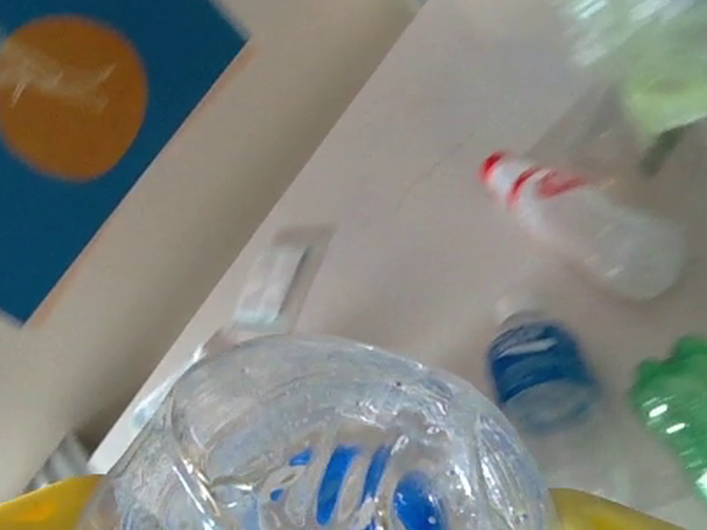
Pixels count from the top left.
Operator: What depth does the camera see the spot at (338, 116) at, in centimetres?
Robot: 91 cm.
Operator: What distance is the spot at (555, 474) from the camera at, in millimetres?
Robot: 445 mm.
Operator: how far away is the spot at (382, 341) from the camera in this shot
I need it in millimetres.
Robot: 595 mm.
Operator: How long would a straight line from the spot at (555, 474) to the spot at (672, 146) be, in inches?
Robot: 10 in.
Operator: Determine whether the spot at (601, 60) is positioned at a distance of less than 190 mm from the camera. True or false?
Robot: False.
